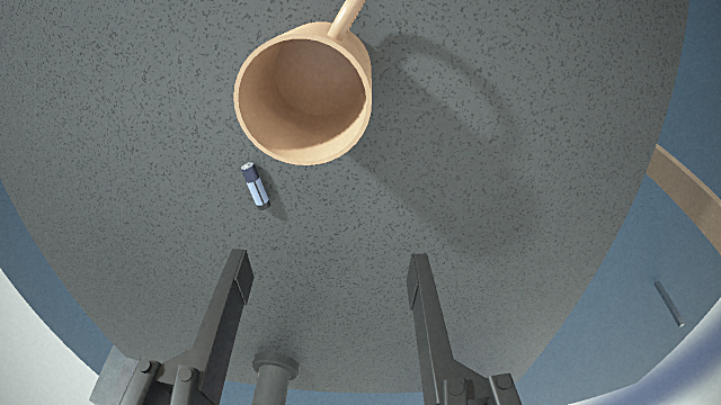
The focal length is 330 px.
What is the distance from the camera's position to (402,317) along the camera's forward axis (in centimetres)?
45.2

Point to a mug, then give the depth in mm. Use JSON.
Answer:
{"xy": [306, 91], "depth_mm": 264}

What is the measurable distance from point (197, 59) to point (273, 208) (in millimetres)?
172

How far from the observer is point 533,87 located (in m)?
0.255

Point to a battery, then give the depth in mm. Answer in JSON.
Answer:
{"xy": [256, 186], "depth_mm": 310}

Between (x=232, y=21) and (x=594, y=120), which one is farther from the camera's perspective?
(x=594, y=120)

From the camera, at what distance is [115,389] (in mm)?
1295

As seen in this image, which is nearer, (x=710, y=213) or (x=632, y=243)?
(x=710, y=213)

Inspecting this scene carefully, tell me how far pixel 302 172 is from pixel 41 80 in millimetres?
359

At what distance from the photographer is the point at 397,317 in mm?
452

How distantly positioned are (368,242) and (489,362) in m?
0.401

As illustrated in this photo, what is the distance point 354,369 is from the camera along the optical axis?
559 millimetres

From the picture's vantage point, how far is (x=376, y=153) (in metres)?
0.301

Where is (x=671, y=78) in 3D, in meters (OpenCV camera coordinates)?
(0.342, -0.137, 0.225)

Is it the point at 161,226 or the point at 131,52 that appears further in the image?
the point at 161,226

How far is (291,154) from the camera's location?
0.213 metres

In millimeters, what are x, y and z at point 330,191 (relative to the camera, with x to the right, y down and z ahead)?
(-30, -11, 328)

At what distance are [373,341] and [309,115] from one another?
1.234ft

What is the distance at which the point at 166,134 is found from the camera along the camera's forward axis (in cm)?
29.1
